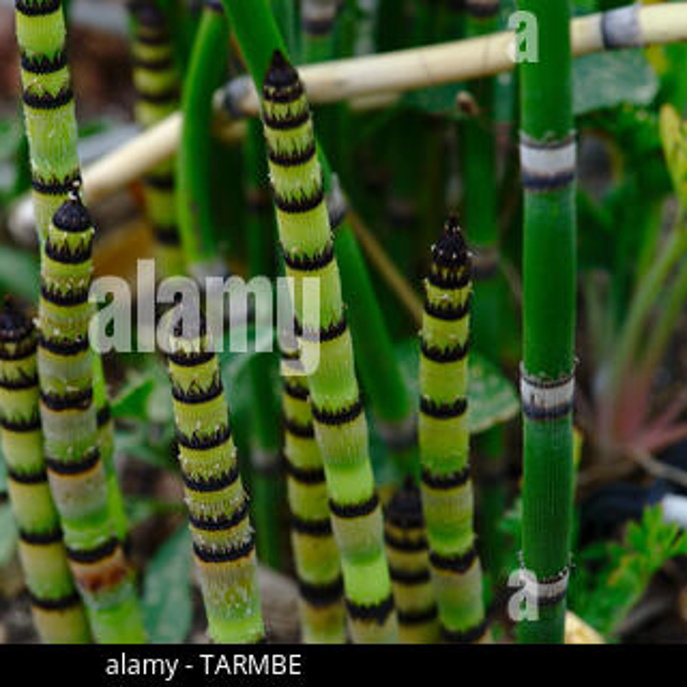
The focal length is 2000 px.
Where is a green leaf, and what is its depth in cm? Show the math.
Position in the image: (481, 387)
Opposite edges: (396, 355), (518, 411)
Span in the image = sqrt((518 - 396)**2 + (411 - 355)**2) = 134 px
Real span ~ 3.1 cm
Distance = focal length * real span / span in the image = 2000 * 3.1 / 134 = 46.3 cm
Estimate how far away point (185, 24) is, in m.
0.509
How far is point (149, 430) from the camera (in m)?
0.524
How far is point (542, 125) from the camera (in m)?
0.387
